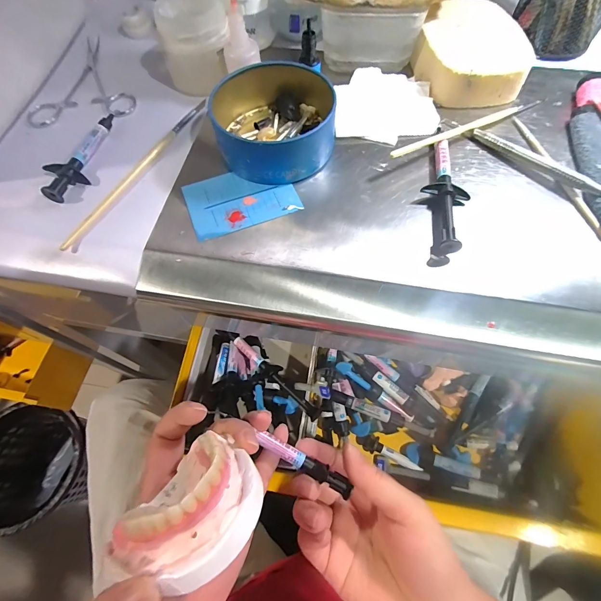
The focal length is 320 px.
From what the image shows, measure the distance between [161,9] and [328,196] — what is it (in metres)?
0.222

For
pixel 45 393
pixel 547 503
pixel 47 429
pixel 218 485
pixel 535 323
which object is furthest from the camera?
pixel 47 429

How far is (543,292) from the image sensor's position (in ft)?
0.693

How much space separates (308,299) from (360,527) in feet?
0.547

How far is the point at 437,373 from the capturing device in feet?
1.144

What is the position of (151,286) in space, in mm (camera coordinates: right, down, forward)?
(-106, -10, 229)

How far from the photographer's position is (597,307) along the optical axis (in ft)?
0.677

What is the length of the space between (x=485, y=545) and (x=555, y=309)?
0.995 ft

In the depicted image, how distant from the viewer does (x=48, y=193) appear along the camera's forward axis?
9.73 inches

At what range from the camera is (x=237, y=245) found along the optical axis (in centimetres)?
23.3

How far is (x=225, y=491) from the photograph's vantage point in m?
0.159

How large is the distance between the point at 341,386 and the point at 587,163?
0.945 feet

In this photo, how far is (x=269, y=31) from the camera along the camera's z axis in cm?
33.7

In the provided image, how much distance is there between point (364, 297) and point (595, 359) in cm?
15.1

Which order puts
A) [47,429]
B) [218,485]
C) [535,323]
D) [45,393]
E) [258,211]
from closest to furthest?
[218,485], [535,323], [258,211], [45,393], [47,429]

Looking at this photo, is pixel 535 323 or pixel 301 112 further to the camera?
pixel 301 112

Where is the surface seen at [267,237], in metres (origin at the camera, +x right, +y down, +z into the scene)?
(-0.024, -0.046, 0.236)

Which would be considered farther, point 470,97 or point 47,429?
point 47,429

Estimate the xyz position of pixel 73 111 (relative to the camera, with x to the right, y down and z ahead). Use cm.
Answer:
(-21.4, -17.9, 30.7)

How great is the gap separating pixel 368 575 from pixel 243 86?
1.225 ft

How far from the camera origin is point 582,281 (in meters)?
0.215

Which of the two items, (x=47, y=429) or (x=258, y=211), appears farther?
(x=47, y=429)

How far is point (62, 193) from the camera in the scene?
0.254 m
